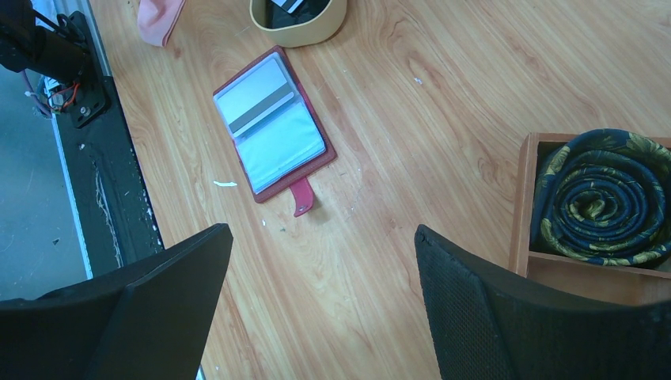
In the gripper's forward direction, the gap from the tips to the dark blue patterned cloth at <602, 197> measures 6.6 cm.
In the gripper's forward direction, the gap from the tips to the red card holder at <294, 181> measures 15.9 cm.
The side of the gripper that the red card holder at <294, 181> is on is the left.
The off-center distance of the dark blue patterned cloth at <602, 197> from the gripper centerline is 19.4 cm right.
